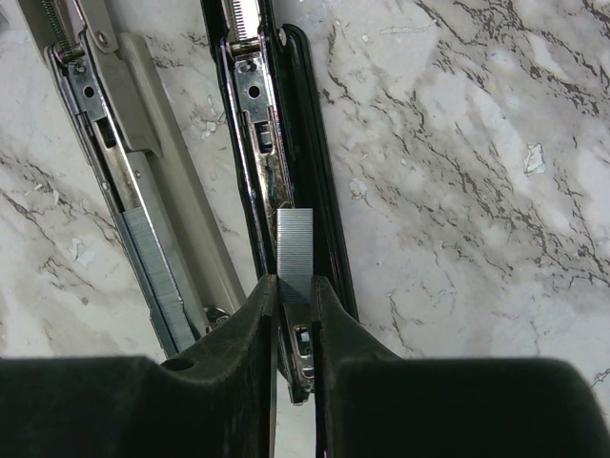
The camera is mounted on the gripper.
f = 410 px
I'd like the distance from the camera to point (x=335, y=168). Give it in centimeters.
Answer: 17.1 cm
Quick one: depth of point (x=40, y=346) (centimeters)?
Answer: 22.5 cm
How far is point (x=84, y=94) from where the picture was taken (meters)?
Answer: 0.155 m
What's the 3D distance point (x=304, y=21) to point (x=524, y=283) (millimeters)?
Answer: 138 mm
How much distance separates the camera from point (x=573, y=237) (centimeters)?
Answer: 16.1 cm
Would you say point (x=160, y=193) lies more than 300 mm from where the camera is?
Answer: no
